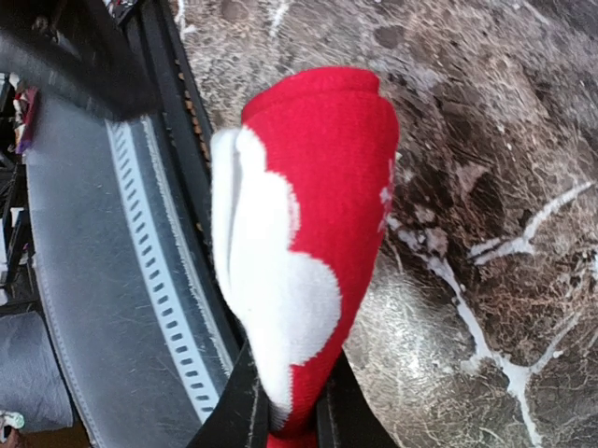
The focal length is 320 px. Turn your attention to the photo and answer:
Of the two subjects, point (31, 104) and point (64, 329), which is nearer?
point (64, 329)

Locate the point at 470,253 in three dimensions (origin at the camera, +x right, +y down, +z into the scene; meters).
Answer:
(0.084, 0.013, 0.132)

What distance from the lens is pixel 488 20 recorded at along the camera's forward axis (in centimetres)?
11.7

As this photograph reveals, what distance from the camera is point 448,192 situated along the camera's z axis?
13.7 centimetres

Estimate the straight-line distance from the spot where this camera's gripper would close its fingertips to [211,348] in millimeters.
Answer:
160

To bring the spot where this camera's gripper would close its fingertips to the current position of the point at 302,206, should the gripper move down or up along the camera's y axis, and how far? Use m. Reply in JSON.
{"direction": "up", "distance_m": 0.033}

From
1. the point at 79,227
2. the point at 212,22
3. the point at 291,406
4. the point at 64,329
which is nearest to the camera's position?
the point at 291,406

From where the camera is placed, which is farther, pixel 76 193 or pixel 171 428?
pixel 76 193

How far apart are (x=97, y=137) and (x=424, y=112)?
0.33 metres

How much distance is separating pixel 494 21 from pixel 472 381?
7.14 inches

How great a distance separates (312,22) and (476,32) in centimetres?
9.6

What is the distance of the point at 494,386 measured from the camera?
0.406ft

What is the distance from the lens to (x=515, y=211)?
0.12 meters

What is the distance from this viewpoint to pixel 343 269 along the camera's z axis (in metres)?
0.06

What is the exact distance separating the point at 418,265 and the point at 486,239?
3.6 centimetres

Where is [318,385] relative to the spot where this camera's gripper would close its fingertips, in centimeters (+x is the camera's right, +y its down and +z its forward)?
(0.4, 0.1, -2.4)

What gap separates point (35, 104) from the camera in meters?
0.48

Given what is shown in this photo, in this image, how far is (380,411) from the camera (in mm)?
156

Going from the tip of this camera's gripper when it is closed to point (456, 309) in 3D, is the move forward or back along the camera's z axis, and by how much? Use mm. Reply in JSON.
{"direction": "forward", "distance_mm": 55}

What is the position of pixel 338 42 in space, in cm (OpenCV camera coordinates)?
(2.8, -10.4, 16.1)

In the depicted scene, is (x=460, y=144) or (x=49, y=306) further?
(x=49, y=306)

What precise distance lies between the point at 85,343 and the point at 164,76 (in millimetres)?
355

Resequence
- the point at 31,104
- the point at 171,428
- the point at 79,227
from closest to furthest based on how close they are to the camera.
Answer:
the point at 171,428 < the point at 79,227 < the point at 31,104

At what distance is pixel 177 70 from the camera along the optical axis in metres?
0.24

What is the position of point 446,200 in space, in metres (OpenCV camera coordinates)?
(0.073, -0.012, 0.137)

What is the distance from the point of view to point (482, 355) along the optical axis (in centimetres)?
12.8

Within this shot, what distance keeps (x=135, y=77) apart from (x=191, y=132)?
0.556 feet
